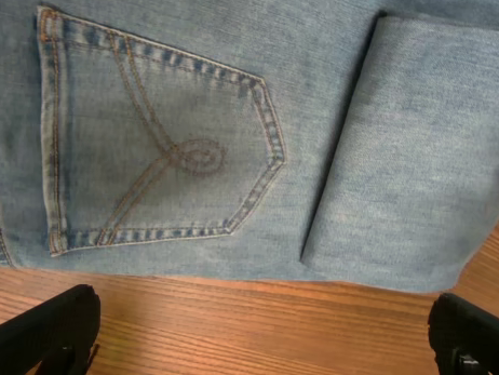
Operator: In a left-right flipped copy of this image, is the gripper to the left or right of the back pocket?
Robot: left
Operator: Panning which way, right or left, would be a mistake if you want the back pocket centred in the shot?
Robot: right
